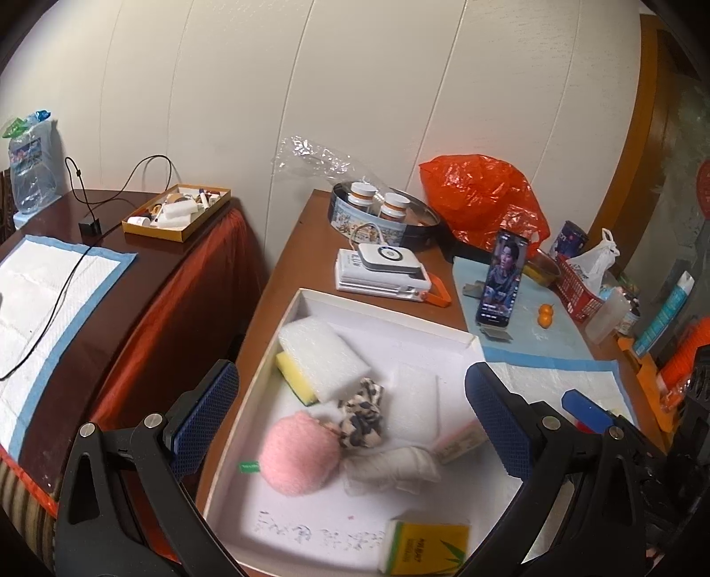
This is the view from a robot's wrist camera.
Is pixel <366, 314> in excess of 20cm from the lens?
Yes
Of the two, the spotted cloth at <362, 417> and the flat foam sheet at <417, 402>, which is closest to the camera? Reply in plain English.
The spotted cloth, by the look of it.
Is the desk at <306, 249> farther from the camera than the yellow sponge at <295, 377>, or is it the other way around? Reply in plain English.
The desk, it's more distant.
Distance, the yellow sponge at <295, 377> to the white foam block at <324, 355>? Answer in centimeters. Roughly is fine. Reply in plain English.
It's about 4cm.
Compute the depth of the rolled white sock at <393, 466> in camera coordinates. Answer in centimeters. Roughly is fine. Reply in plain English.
19cm or so.
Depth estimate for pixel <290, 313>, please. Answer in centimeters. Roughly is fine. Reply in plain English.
It's roughly 32cm from the lens.
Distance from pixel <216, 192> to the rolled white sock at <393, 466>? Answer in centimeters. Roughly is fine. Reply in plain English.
The distance is about 81cm.
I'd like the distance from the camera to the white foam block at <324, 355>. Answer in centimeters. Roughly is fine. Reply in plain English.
26cm.
